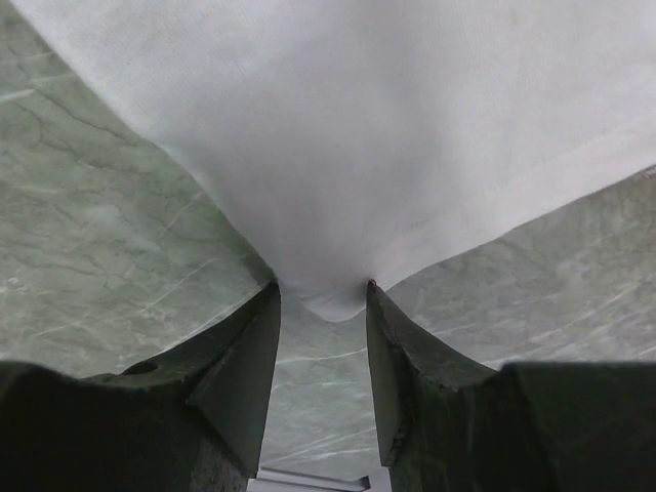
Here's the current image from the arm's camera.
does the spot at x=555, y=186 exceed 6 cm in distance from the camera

yes

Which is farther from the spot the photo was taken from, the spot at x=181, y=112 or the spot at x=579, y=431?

spot at x=181, y=112

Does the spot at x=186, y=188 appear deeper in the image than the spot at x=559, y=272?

no

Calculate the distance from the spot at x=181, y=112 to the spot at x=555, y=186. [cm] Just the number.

12.2

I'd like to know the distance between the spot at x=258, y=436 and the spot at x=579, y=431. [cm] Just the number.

9.7

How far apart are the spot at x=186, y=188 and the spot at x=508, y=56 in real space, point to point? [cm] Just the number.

9.1

